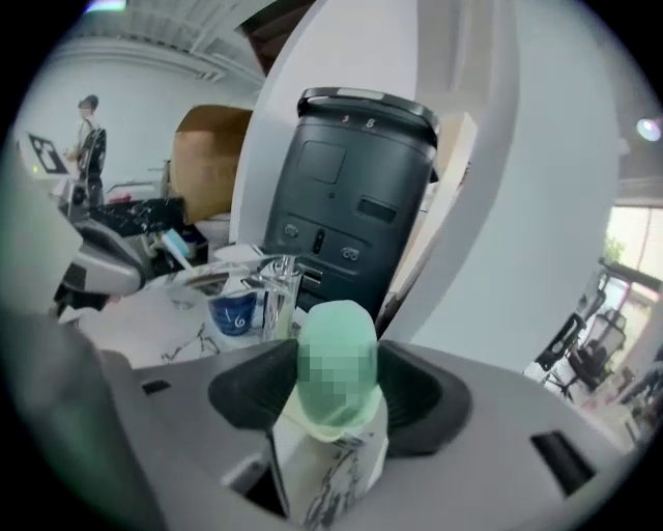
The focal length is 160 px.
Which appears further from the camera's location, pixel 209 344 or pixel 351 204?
pixel 351 204

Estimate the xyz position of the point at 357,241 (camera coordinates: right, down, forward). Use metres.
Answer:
(0.070, -0.072, 0.493)

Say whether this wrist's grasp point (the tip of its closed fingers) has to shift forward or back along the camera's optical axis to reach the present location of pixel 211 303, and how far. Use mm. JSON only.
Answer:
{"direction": "forward", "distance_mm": 73}

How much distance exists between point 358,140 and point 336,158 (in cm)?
8.7

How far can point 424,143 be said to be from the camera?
36.0cm

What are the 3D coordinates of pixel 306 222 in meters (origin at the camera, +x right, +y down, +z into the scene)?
(-0.103, -0.142, 0.520)

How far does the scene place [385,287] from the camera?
572 mm

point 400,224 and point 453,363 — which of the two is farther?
point 400,224

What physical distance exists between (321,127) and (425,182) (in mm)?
376

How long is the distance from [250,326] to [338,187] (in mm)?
432

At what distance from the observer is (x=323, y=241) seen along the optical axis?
0.519m

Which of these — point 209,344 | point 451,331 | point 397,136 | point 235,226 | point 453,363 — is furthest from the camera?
point 235,226

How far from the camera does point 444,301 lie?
16.4cm

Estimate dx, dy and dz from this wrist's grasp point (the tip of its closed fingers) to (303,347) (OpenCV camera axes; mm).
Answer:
(-18, 10, 0)

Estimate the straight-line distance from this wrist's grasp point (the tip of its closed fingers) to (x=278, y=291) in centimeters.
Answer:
9.2

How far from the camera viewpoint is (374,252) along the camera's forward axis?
496 millimetres

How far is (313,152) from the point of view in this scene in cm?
44.3

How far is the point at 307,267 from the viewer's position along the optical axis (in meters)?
0.567

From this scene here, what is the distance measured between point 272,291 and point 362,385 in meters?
0.137

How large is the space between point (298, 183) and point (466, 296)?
21.26 inches

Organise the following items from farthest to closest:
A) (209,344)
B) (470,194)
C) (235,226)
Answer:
(235,226), (209,344), (470,194)

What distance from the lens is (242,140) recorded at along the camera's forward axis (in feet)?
2.140

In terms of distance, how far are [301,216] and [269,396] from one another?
0.515 metres

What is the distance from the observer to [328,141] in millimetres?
416

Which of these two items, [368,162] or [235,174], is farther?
[235,174]

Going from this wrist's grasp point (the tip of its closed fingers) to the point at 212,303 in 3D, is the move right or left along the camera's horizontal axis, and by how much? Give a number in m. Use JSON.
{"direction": "left", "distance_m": 0.162}

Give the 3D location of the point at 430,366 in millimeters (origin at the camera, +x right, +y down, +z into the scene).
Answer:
(47, 51, 62)
